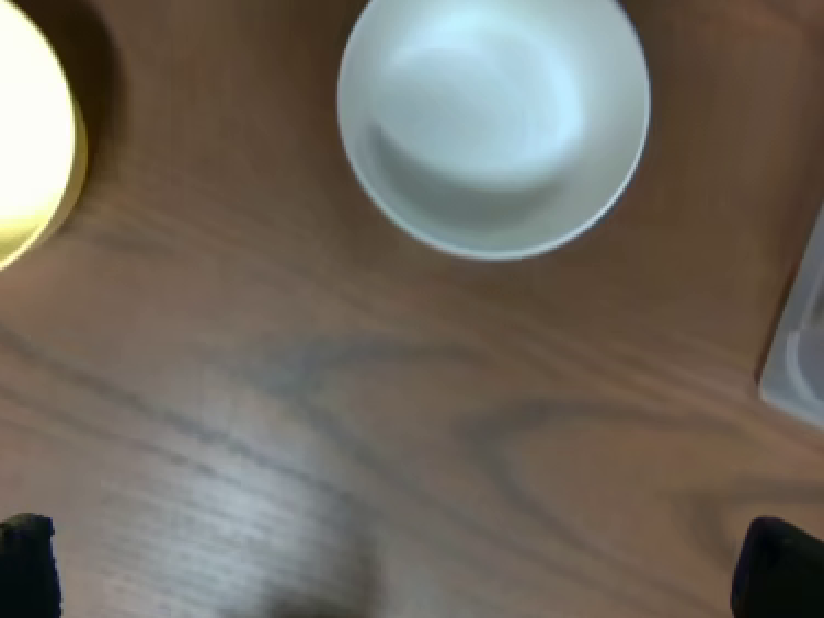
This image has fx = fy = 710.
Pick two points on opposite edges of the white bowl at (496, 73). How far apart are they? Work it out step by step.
Real size ≈ 12.1 cm
Opposite edges: (338, 100), (649, 100)
Apparent size = 649 - 338 = 311 px
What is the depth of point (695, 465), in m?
0.327
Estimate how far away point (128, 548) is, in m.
0.318
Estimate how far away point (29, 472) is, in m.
0.314
